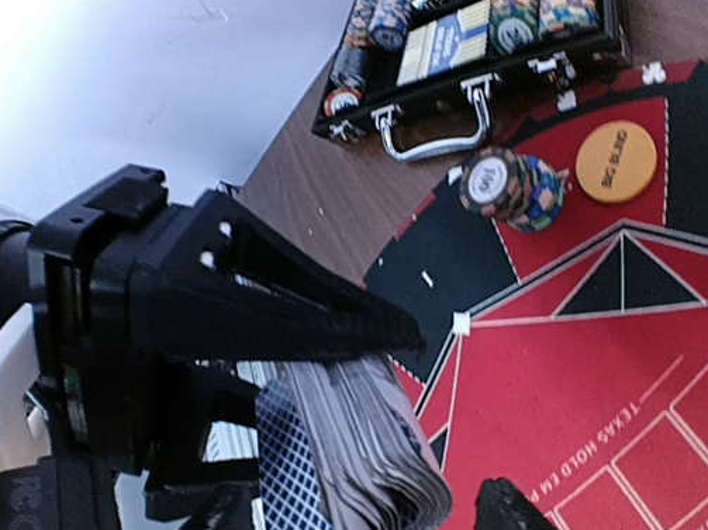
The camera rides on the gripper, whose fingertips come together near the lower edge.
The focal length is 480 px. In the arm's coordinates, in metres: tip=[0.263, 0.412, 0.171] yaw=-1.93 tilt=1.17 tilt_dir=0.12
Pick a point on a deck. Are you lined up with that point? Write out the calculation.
Deck: at (370, 450)
Spot straight below the gripper: (363, 505)
Error right in the image ≈ 0.001 m
Error up in the image ≈ 0.012 m
Image right, in the arm's axes = (cos(yaw), sin(yaw)) = (cos(-1.93), sin(-1.93)) = (-0.352, -0.936)
Image up, in the arm's axes = (-sin(yaw), cos(yaw)) = (0.936, -0.352)
Move = error right · image right + error up · image up = 0.001 · (-0.352, -0.936) + 0.012 · (0.936, -0.352) = (0.011, -0.005) m
New position = tip + move = (0.263, 0.412) + (0.011, -0.005) = (0.274, 0.407) m
Length of the move = √(0.011² + (-0.005)²) = 0.012 m
Lined up (within 0.02 m)? 0.012 < 0.02, so yes
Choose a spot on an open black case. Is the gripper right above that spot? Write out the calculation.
Open black case: at (476, 30)
Spot straight below the gripper: (363, 505)
Error right in the image ≈ -0.001 m
Error up in the image ≈ 0.308 m
Image right, in the arm's axes = (cos(yaw), sin(yaw)) = (cos(-1.93), sin(-1.93)) = (-0.352, -0.936)
Image up, in the arm's axes = (-sin(yaw), cos(yaw)) = (0.936, -0.352)
Move = error right · image right + error up · image up = -0.001 · (-0.352, -0.936) + 0.308 · (0.936, -0.352) = (0.289, -0.107) m
New position = tip + move = (0.263, 0.412) + (0.289, -0.107) = (0.552, 0.305) m
Length of the move = √(0.289² + (-0.107)²) = 0.308 m
Lined up (within 0.02 m)? 0.308 ≥ 0.02, so no
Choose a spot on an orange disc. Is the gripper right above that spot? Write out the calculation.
Orange disc: at (615, 162)
Spot straight below the gripper: (363, 505)
Error right in the image ≈ 0.046 m
Error up in the image ≈ 0.157 m
Image right, in the arm's axes = (cos(yaw), sin(yaw)) = (cos(-1.93), sin(-1.93)) = (-0.352, -0.936)
Image up, in the arm's axes = (-sin(yaw), cos(yaw)) = (0.936, -0.352)
Move = error right · image right + error up · image up = 0.046 · (-0.352, -0.936) + 0.157 · (0.936, -0.352) = (0.131, -0.098) m
New position = tip + move = (0.263, 0.412) + (0.131, -0.098) = (0.394, 0.314) m
Length of the move = √(0.131² + (-0.098)²) = 0.164 m
Lined up (within 0.02 m)? 0.164 ≥ 0.02, so no
